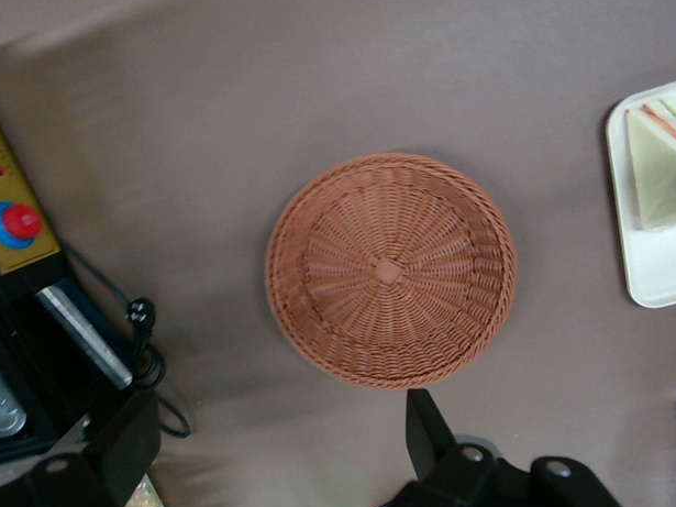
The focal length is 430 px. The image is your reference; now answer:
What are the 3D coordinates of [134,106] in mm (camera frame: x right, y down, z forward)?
(-249, -181, 520)

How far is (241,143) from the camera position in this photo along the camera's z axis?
52.4cm

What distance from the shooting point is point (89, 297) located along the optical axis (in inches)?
23.40

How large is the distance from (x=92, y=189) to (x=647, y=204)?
691 millimetres

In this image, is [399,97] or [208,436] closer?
[399,97]

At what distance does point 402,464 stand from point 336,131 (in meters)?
0.496

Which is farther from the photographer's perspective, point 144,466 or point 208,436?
point 208,436

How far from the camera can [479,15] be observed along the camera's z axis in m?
0.466

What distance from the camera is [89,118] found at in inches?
20.78

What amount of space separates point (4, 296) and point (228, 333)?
259 mm

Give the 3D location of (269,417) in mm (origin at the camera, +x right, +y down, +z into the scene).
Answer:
(-102, 245, 635)

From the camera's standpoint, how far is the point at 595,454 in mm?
615

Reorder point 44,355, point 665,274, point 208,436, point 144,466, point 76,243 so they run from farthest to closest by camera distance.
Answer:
point 208,436 > point 76,243 > point 665,274 > point 44,355 > point 144,466

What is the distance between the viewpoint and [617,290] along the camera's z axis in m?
0.544

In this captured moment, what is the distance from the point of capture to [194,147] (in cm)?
52.9

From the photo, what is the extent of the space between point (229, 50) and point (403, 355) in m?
0.433

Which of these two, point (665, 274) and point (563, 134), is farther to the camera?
point (665, 274)

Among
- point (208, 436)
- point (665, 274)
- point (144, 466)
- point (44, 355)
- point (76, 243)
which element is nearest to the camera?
point (144, 466)

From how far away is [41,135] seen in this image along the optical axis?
0.538 metres

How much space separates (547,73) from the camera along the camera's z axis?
47.8 cm

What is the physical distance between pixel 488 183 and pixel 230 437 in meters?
0.524

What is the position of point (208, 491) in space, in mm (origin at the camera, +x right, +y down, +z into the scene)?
(-210, 385, 685)

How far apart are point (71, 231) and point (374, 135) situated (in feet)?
1.386
